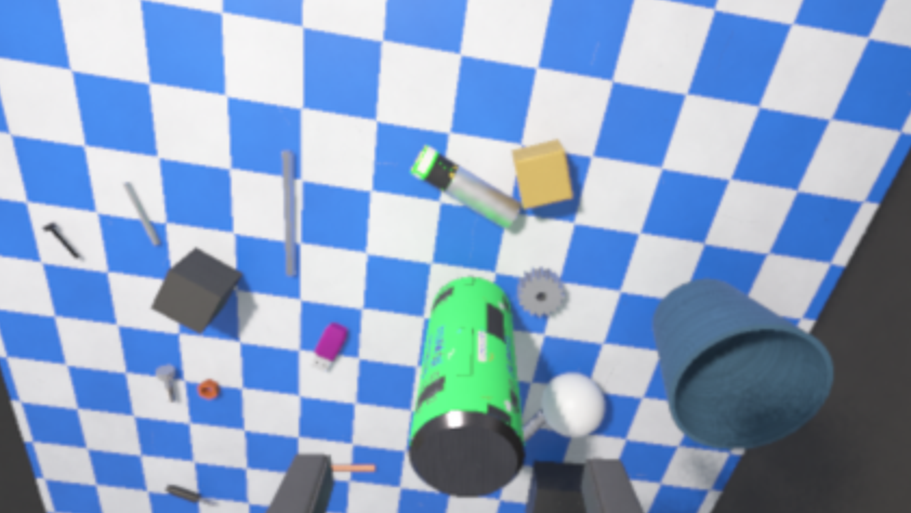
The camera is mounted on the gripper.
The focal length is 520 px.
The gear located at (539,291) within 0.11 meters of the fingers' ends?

no

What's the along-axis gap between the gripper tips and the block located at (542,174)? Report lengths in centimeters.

18.4 centimeters

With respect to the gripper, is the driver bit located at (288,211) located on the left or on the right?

left

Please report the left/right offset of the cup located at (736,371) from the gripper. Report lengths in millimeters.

176 millimeters to the right

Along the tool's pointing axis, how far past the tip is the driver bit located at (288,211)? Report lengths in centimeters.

20.7 centimeters

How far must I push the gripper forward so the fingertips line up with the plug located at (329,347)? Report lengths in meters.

0.203 meters

